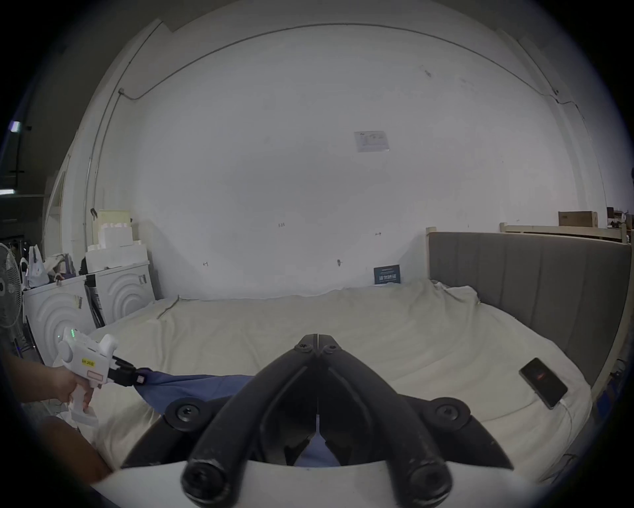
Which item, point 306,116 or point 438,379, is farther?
point 306,116

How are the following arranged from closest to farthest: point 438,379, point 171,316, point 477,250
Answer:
point 438,379, point 477,250, point 171,316

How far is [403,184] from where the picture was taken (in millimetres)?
1109

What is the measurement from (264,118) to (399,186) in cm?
108.7

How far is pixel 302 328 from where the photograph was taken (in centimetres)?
68.4

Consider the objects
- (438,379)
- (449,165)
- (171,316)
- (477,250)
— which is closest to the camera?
(438,379)

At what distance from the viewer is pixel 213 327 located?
2.382 ft

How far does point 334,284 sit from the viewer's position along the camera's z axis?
1206 millimetres

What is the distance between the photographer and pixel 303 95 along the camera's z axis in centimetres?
108.2

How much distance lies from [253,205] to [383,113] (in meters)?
1.149

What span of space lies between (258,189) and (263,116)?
0.593 m

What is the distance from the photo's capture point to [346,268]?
119.3cm

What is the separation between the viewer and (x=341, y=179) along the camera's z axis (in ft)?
3.734

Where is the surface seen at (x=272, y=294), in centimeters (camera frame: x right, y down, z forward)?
(-30.5, 27.6, 124.1)

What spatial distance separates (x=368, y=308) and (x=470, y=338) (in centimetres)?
45.7

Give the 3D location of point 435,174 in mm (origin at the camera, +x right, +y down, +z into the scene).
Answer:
(839, -564, 1078)

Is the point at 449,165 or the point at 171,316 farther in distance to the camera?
the point at 449,165

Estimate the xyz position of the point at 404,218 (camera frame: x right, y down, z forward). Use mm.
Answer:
(575, -231, 1132)

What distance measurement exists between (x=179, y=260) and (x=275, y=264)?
0.861m

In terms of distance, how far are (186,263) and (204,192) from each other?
57.7 centimetres

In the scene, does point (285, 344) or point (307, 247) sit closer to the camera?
point (285, 344)

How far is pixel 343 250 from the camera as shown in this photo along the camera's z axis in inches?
46.59

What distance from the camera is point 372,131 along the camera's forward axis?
3.556ft
